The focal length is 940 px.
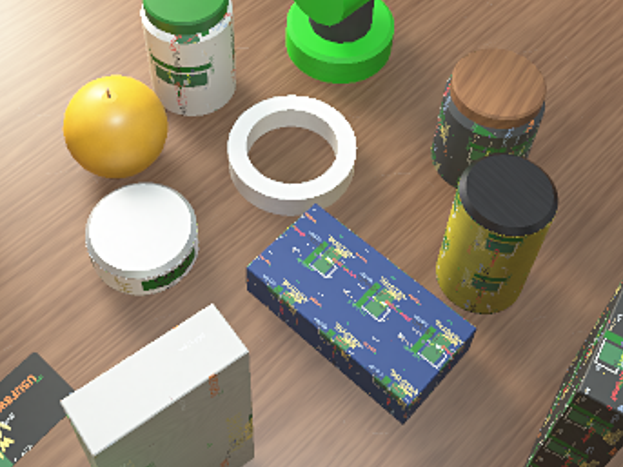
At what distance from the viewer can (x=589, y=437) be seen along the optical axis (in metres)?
0.556

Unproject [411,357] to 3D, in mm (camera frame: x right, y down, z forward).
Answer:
(68, 84, 665)

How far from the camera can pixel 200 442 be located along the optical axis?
1.870 ft

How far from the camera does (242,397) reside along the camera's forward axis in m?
0.559

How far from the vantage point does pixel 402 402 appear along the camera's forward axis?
65.2 cm

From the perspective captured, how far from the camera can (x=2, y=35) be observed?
85.4 cm

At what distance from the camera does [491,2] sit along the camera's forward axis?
2.932ft

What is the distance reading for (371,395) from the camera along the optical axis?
26.94 inches

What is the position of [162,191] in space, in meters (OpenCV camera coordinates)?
(-0.116, -0.033, 0.730)

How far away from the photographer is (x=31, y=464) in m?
0.655
